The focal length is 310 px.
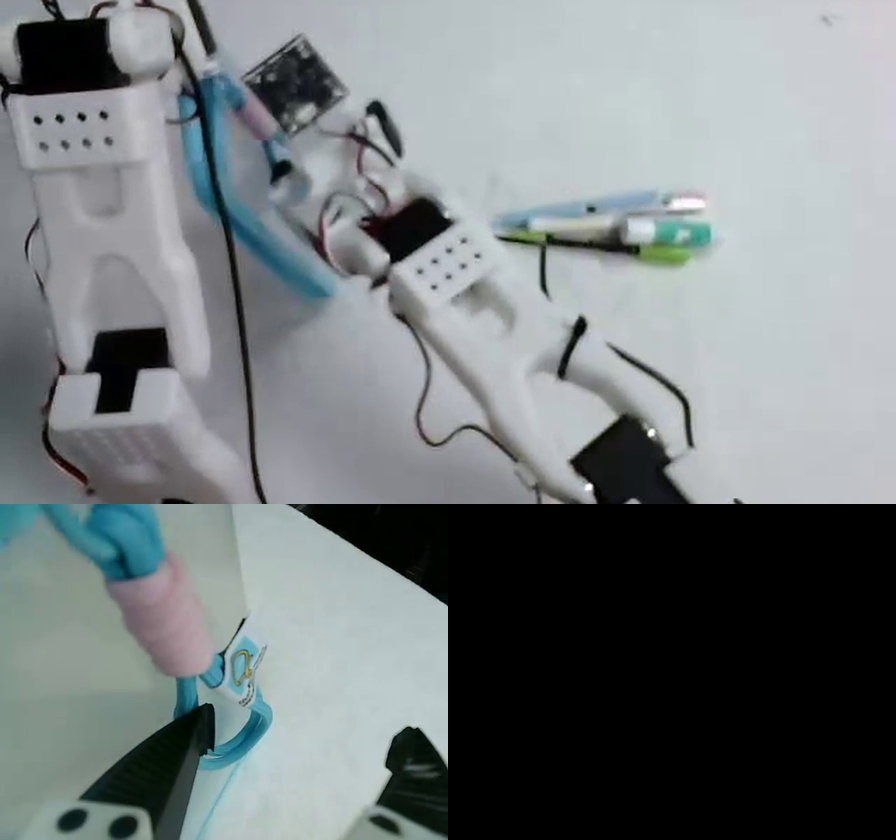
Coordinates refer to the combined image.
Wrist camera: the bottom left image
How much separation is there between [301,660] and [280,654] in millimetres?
18

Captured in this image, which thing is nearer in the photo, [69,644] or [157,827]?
[157,827]

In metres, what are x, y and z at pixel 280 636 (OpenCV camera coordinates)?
(0.044, -0.032, 0.284)

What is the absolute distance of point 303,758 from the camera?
235 millimetres

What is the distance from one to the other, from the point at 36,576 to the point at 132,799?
0.28 metres

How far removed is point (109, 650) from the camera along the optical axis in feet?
0.86

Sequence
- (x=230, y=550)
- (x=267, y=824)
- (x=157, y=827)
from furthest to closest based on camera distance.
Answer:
(x=230, y=550) > (x=267, y=824) > (x=157, y=827)

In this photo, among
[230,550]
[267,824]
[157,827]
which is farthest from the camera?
[230,550]

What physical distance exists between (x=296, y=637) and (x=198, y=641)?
18.6cm

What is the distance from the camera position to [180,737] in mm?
114

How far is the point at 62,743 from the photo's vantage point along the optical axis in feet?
0.74

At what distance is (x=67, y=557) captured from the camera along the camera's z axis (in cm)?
30.3

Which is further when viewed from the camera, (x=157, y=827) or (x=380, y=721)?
(x=380, y=721)

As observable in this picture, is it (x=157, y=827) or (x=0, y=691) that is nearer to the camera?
(x=157, y=827)

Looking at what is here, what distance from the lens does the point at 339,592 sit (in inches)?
12.39

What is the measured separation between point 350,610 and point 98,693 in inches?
9.37

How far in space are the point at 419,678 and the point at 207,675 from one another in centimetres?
22.7

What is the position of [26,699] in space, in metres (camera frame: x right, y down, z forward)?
(-0.153, 0.020, 0.237)

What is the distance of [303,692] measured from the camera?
0.26 metres

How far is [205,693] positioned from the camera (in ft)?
0.83

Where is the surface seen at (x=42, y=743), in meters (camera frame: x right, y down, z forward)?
(-0.134, 0.050, 0.224)

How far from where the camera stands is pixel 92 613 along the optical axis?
0.28 meters
